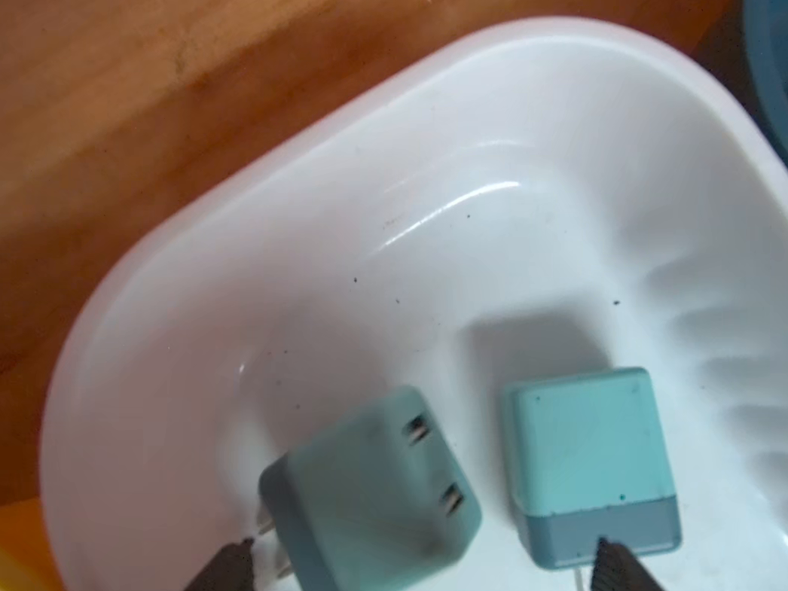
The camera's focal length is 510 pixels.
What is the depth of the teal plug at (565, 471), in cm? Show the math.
Physical size ≈ 4.2 cm
Endpoints: (509, 481), (666, 454)
Size in the image = √((666 - 509)² + (481 - 454)²) = 159 px
Distance from the camera = focal length × physical size / size in the image = 510 × 4.2 / 159 = 13.5 cm
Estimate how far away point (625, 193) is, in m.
0.149
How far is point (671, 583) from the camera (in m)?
0.156
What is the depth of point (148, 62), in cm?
17.6
